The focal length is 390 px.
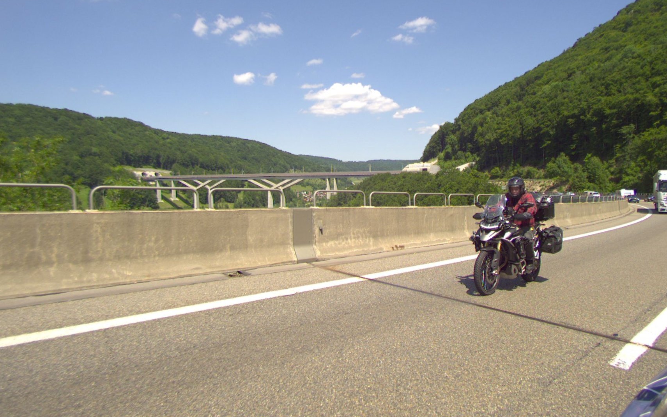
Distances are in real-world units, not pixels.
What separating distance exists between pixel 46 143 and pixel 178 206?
14636mm

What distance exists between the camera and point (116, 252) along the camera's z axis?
21.3 ft

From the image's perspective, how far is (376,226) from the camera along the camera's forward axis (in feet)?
33.8

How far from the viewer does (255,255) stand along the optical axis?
796 cm

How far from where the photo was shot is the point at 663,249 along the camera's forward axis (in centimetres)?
1061

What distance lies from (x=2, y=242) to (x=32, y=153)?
14062mm

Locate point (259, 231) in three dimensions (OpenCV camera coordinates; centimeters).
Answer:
(-153, 46, 811)

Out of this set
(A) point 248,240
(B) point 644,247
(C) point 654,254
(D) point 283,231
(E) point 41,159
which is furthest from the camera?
(E) point 41,159

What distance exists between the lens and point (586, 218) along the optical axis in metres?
22.2

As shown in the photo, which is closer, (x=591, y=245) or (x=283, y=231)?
(x=283, y=231)

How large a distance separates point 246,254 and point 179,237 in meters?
1.33

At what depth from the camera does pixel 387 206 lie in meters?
10.6

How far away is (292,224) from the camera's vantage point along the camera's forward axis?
861 centimetres

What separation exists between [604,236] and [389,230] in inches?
371

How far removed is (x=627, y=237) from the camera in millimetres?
13768

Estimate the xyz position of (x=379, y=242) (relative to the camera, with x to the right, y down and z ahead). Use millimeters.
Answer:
(1202, 862, 10198)

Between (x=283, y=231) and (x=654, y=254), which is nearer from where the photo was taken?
(x=283, y=231)

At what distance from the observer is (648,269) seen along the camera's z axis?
772 centimetres

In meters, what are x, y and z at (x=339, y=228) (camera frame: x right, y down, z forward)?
(0.15, 0.46, 9.45)

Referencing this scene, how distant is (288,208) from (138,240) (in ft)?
9.96

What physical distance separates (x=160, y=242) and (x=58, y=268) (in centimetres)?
147

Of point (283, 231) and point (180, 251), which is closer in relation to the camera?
point (180, 251)

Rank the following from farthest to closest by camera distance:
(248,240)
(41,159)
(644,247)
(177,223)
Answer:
(41,159) → (644,247) → (248,240) → (177,223)
